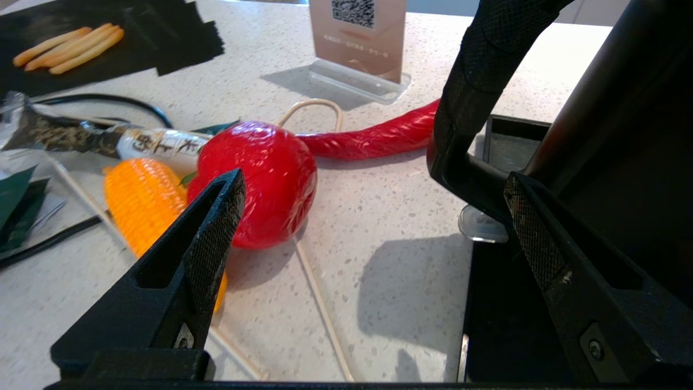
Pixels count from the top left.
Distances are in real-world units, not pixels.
measured distance the spot at pixel (609, 361) to the spot at pixel (393, 135) = 21.9 centimeters
measured distance the red toy tomato @ (260, 181) to the red chili @ (373, 138) = 11.4 centimeters
measured distance the spot at pixel (680, 111) to the spot at pixel (90, 54) = 52.5 centimeters
measured distance the spot at pixel (227, 61) to the spot at pixel (44, 89) = 19.6 centimeters
the red toy tomato @ (260, 181)/the spot at pixel (393, 135) closer to camera = The red toy tomato @ (260, 181)
viewer distance to the spot at pixel (90, 54) = 40.7 centimeters
estimated depth of the red chili @ (373, 138) = 27.2 centimeters
farther from lens, the spot at pixel (551, 275) or the spot at pixel (44, 89) = The spot at pixel (44, 89)
